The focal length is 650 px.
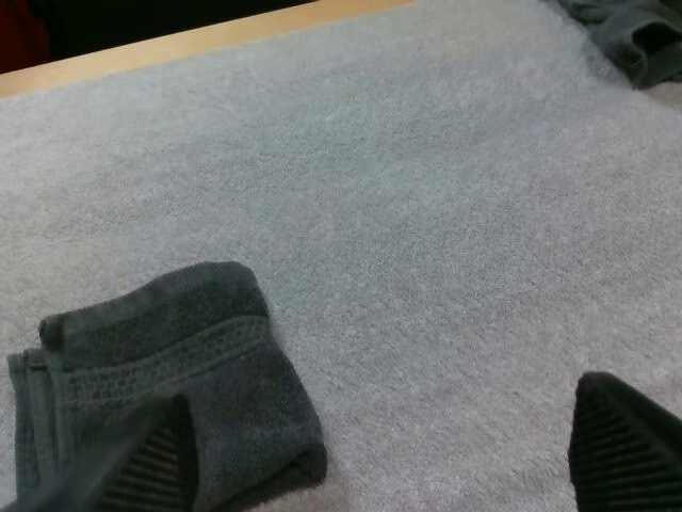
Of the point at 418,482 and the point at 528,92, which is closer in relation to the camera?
the point at 418,482

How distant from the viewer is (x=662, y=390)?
352 millimetres

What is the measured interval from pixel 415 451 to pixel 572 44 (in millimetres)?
425

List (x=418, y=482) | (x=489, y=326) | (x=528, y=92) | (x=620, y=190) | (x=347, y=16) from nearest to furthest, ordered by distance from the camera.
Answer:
(x=418, y=482) < (x=489, y=326) < (x=620, y=190) < (x=528, y=92) < (x=347, y=16)

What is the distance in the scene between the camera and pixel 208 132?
55.3cm

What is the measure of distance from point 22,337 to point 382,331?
0.752 ft

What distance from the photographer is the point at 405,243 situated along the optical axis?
1.457 feet

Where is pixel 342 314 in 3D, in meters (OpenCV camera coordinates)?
(-0.007, 0.029, 0.407)

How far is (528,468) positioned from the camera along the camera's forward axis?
0.331 metres

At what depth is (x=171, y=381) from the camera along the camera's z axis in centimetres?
35.5

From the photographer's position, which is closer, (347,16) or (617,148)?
(617,148)

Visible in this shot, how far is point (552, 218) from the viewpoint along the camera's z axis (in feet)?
1.469

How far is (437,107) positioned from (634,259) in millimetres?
215

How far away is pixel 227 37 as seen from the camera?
2.173 feet

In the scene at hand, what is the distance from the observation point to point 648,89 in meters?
0.540

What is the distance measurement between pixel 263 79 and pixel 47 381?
34.6 centimetres

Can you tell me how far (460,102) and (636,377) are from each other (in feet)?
0.926

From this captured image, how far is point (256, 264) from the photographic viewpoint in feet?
1.454

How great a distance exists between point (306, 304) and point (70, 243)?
188mm

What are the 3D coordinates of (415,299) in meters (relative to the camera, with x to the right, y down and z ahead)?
(0.039, 0.020, 0.410)

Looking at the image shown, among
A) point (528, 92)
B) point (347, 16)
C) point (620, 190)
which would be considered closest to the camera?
point (620, 190)

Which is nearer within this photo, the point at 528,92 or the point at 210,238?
the point at 210,238

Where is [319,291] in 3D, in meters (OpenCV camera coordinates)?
(-0.023, 0.016, 0.421)
